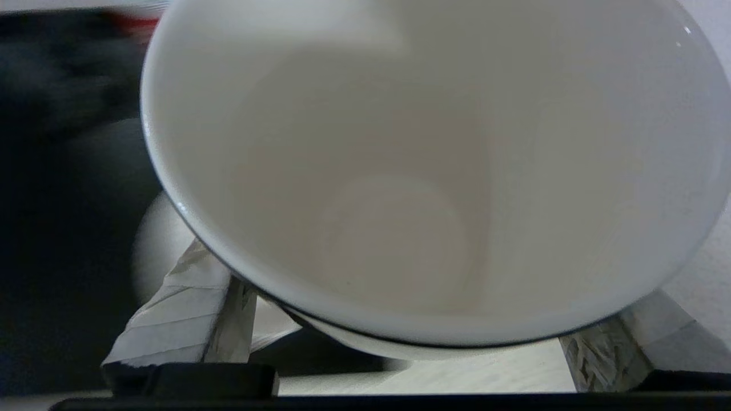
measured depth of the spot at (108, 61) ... 9.2 in
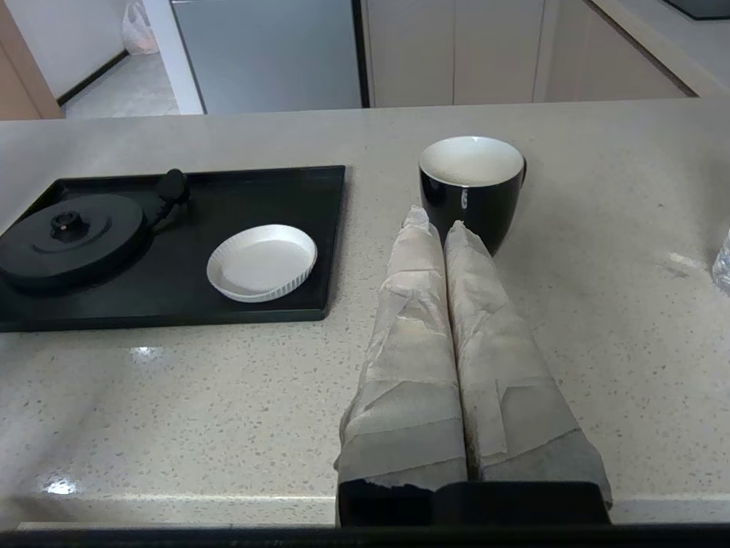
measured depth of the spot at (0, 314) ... 17.0 in
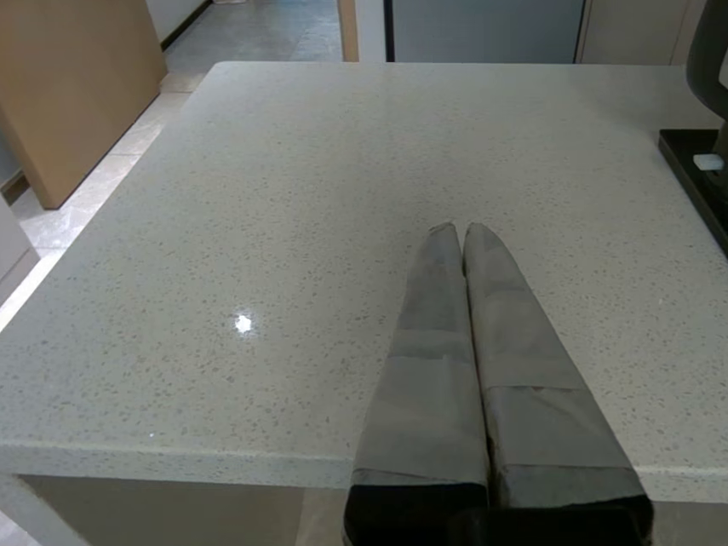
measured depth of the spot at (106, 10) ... 99.6 in
